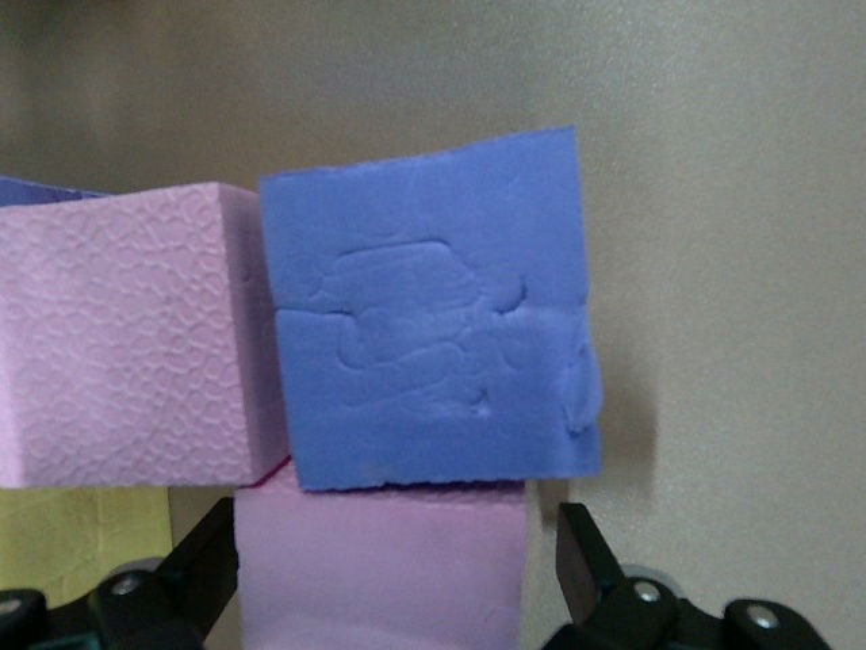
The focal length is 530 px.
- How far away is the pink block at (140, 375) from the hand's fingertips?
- 94 mm.
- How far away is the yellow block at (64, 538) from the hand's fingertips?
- 92 mm.
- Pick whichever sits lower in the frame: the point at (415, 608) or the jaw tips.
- The point at (415, 608).
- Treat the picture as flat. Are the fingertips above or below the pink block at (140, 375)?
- Below.
